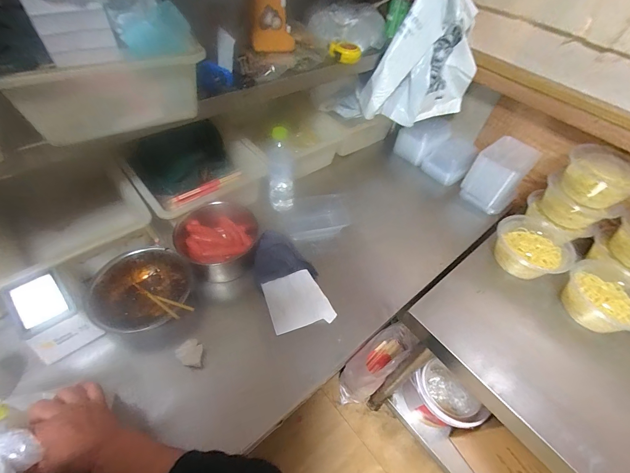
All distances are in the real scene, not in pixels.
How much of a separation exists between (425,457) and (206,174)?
1280mm

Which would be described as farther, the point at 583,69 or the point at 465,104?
the point at 465,104

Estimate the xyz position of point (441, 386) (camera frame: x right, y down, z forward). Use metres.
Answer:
(0.420, 0.499, 0.999)

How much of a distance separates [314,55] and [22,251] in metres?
0.814

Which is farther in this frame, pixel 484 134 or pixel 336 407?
pixel 336 407

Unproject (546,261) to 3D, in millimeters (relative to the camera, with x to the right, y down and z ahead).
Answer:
(549, 59, 714)

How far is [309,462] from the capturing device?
44.05 inches

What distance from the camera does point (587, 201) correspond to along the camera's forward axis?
2.370 feet

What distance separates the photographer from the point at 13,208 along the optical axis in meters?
0.719

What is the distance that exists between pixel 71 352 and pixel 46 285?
0.539 m

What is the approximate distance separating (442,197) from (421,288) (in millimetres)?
394

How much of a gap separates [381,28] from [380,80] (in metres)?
0.132

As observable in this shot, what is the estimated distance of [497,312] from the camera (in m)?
0.680

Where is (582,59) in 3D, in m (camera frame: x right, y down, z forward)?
(0.613, -0.406, 0.690)

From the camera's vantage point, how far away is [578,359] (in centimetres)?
66.6

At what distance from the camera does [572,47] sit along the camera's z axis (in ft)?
2.298

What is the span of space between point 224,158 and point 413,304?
1.906 feet

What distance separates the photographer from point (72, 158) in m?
0.661

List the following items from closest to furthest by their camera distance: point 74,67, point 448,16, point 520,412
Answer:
point 74,67, point 520,412, point 448,16

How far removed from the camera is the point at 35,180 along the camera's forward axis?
697 mm

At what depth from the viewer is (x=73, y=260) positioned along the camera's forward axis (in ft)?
1.950

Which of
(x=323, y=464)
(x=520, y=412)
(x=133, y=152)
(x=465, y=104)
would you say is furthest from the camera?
(x=323, y=464)

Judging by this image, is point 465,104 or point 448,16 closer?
point 448,16
